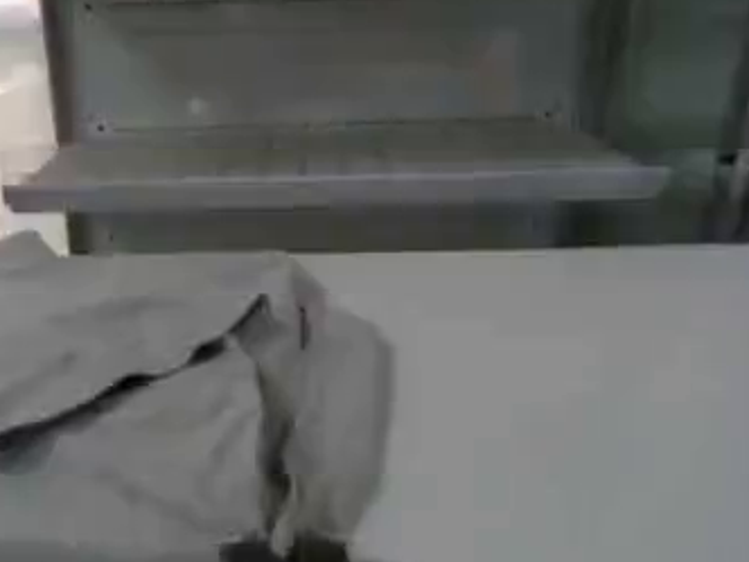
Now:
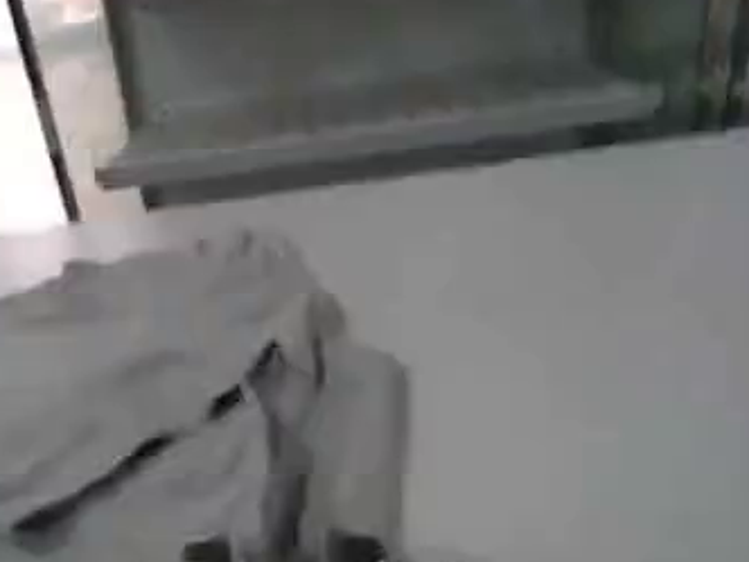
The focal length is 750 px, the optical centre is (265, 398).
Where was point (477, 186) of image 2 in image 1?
[493, 281]
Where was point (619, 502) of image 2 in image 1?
out of view
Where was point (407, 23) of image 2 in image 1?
[384, 64]
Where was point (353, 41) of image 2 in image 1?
[322, 77]
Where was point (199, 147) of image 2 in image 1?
[134, 175]
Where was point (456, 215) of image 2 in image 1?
[472, 327]
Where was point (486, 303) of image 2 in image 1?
[554, 526]
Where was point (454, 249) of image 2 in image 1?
[478, 392]
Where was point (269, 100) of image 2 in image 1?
[223, 130]
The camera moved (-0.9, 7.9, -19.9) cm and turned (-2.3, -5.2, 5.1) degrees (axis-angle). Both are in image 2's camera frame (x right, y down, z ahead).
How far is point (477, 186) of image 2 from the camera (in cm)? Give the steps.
Match in image 1: (493, 281)
Lens distortion: small
Without the rotation = (493, 281) rotated by (2.3, 5.2, -5.1) degrees = (558, 222)
Parallax in x = 558 - 477 = 81 px
Pixels from centre = 558 - 265 = 293 px
Depth = (focal length * move right - pixels from centre * move ahead) / parallax = (750 * (-0.9) - 293 * (-19.9)) / 81 = (-675 - (-5830.7)) / 81 = 5155.7 / 81 = 63.7 cm
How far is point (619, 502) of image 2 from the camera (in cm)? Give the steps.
Match in image 1: out of view, so can't triangulate
Estimated depth ≈ 27.6 cm
